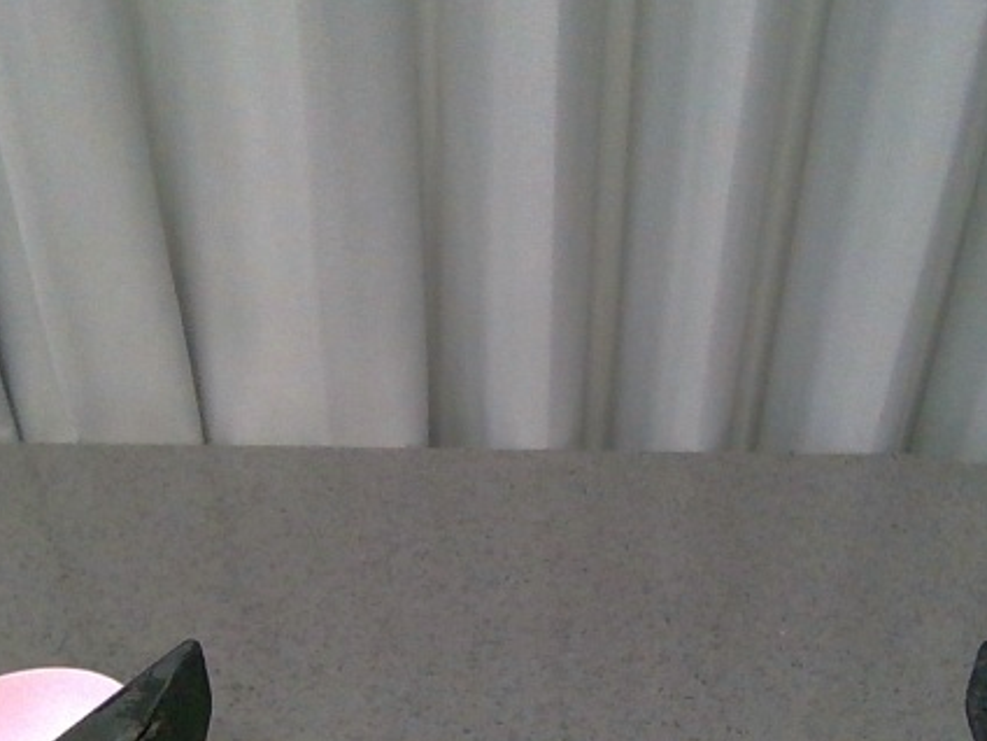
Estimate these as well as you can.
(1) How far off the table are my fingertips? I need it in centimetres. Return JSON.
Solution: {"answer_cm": 28.8}
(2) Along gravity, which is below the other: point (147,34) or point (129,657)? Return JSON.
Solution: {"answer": "point (129,657)"}
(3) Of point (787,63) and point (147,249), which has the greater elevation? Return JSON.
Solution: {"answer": "point (787,63)"}
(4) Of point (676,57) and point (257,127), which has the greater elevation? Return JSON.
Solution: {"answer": "point (676,57)"}
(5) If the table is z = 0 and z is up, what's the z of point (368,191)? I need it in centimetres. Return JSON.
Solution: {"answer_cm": 19.9}
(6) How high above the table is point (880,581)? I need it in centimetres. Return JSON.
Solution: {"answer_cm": 0.0}
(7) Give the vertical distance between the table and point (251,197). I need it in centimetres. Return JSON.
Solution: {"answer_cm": 19.5}
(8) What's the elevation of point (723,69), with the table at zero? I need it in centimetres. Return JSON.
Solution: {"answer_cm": 27.6}
